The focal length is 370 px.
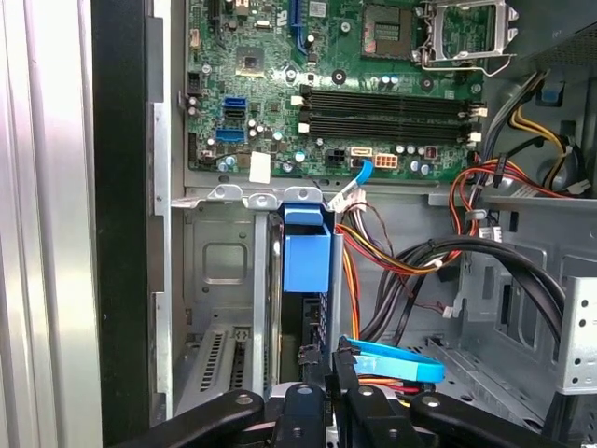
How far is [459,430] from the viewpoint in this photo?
10.0 centimetres

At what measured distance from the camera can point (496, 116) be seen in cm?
32.1

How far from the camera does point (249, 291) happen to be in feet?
1.080

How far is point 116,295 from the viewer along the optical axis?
0.147 metres

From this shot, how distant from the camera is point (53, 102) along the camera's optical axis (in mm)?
300

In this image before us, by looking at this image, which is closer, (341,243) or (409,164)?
(341,243)

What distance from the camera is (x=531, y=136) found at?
1.106 ft

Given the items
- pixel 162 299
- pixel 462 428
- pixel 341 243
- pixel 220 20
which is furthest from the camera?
pixel 220 20

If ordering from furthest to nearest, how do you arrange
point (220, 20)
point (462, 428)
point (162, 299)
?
point (220, 20)
point (162, 299)
point (462, 428)

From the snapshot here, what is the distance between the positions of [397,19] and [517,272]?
0.724 feet

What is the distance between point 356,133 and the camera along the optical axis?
30.5 centimetres

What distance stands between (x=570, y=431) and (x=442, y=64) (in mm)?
274

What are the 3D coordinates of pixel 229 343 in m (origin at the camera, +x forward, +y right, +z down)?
(0.292, -0.054, 0.091)

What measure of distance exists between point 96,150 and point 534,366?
29.2 centimetres

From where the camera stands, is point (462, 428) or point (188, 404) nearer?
point (462, 428)

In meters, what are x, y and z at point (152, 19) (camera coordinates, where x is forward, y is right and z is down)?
(0.141, -0.056, -0.081)

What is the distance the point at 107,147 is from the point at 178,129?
143 millimetres

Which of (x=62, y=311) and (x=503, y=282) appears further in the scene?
(x=503, y=282)

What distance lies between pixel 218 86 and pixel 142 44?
0.162 m

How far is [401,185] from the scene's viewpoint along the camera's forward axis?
329 mm

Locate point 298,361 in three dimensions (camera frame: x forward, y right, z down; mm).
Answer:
(180, 0, 65)

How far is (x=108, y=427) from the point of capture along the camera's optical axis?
151 mm

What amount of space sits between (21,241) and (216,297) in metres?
0.170
